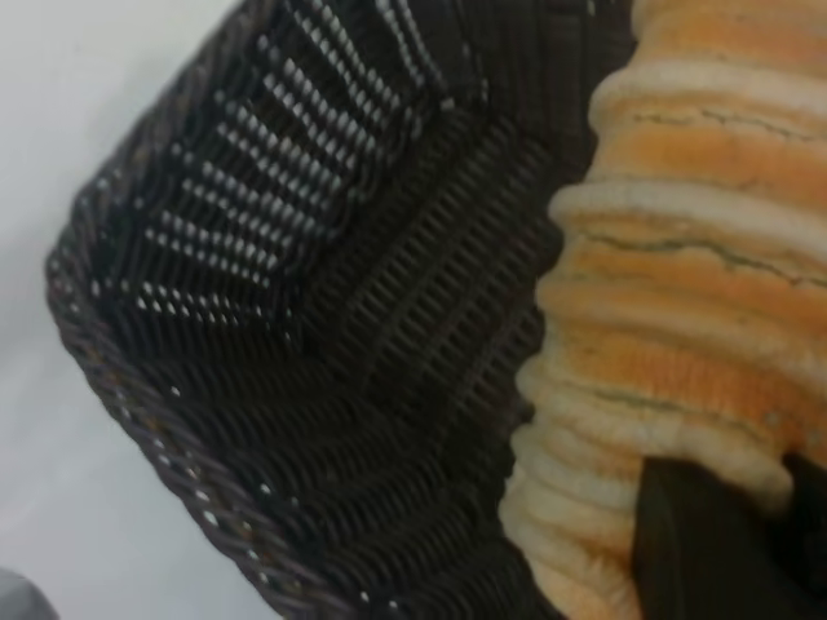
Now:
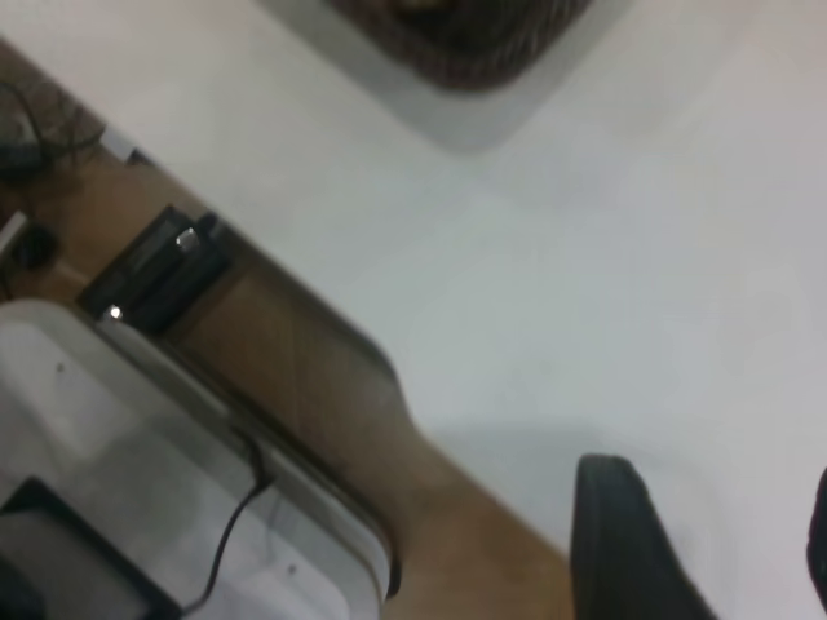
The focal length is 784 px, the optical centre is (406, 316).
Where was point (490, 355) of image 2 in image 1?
out of view
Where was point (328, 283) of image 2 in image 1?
out of view
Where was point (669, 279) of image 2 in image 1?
out of view
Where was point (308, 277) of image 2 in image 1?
out of view
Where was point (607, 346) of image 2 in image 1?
out of view
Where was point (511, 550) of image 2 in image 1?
out of view
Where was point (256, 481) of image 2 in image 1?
out of view
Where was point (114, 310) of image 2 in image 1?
out of view
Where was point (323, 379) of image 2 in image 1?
out of view
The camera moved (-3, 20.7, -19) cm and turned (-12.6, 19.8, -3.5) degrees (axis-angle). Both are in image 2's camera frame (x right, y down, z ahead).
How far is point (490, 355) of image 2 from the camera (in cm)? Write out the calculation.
In image 1: out of view, so can't triangulate
Estimated depth ≈ 44.9 cm
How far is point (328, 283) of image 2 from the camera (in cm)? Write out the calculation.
In image 1: out of view, so can't triangulate
Estimated depth ≈ 45.7 cm
